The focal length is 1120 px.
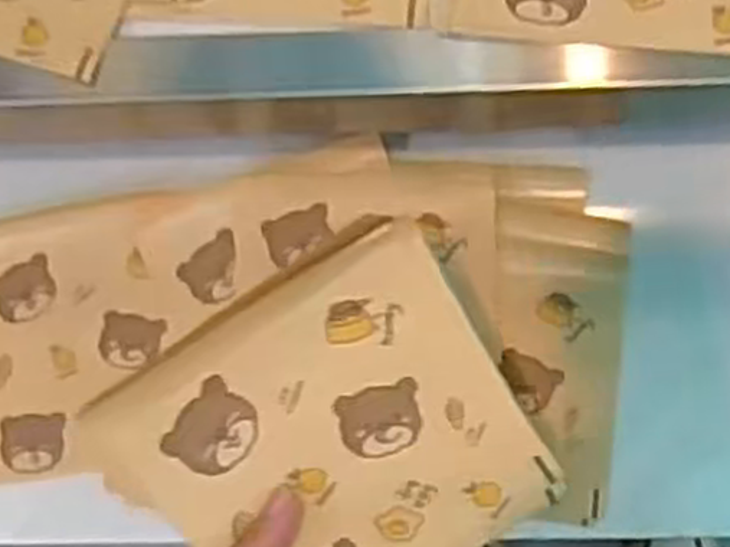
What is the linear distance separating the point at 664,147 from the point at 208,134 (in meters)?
0.244

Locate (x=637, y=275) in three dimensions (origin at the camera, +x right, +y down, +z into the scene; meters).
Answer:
(0.142, 0.001, 0.577)

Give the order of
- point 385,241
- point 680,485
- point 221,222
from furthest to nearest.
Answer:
point 221,222 > point 680,485 > point 385,241

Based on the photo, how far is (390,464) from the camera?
46.9 cm

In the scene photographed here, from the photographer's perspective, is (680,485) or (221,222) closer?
(680,485)

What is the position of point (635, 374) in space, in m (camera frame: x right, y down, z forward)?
(0.141, 0.053, 0.573)

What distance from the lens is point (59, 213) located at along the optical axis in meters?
0.649

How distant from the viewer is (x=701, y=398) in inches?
22.41

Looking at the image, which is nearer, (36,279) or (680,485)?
(680,485)

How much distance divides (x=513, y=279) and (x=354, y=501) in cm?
17.1

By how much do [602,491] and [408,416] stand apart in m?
0.151

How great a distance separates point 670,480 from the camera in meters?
0.563

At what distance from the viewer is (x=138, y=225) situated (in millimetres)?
639

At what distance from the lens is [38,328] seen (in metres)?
0.647

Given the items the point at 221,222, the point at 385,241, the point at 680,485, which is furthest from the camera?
the point at 221,222

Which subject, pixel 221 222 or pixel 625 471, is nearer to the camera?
pixel 625 471

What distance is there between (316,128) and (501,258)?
120 mm

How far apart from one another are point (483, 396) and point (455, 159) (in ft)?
0.578

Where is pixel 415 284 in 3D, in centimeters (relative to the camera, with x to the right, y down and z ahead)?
(2.1, 0.5, 46.1)

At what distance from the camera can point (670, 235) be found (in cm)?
57.5

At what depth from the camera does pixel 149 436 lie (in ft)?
1.510

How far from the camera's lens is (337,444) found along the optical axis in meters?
0.467

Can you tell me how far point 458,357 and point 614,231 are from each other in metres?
0.159
